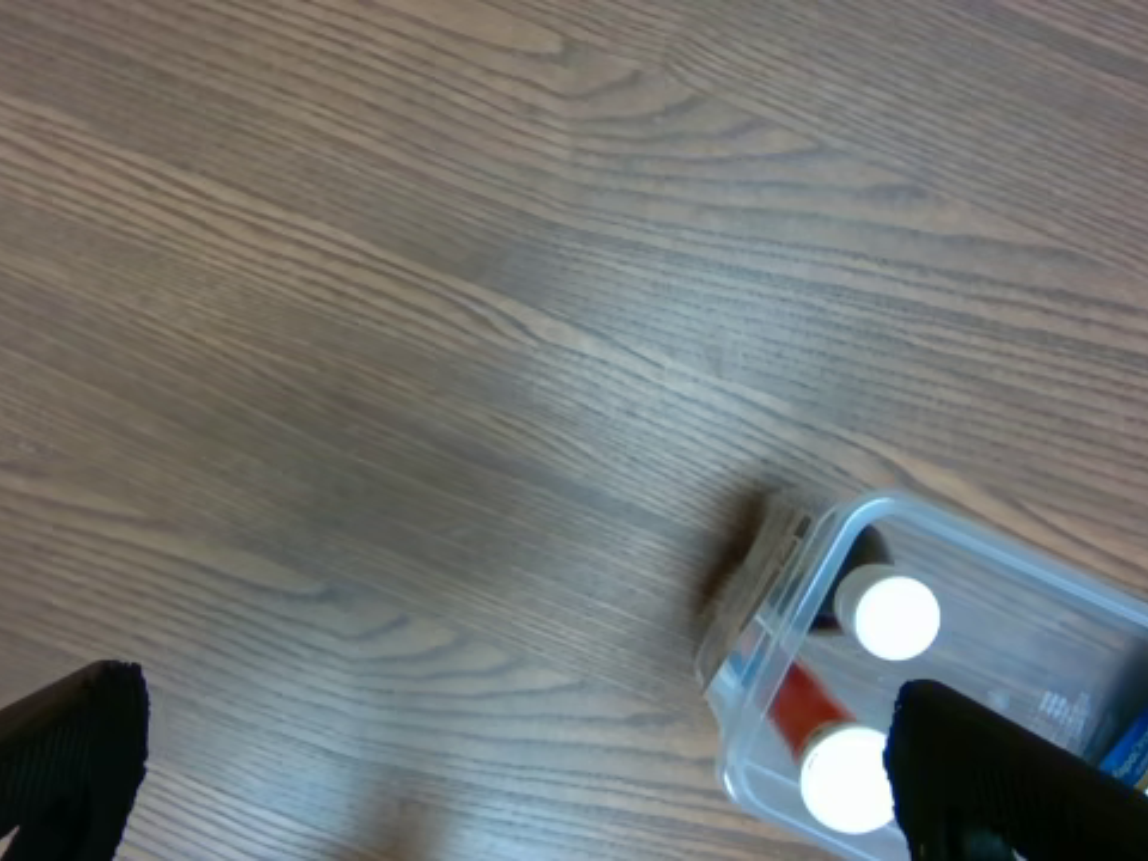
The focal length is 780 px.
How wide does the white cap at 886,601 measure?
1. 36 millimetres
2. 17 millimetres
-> 1.
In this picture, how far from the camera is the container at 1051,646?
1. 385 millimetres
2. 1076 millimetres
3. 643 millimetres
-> 1.
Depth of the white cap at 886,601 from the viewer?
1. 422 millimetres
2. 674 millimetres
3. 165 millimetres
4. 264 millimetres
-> 4.
